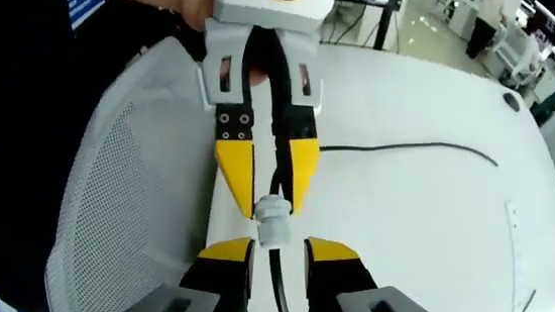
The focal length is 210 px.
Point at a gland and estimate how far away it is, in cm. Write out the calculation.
Position in the image: (271, 221)
Edge pixels: (256, 222), (289, 222)
Apparent size = 289 - 256 = 33 px
Physical size ≈ 1.8 cm
Distance = focal length * physical size / apparent size = 210 * 1.8 / 33 = 11.5 cm
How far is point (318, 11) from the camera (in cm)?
11.8
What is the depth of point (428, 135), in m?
0.329
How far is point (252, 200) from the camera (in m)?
0.120
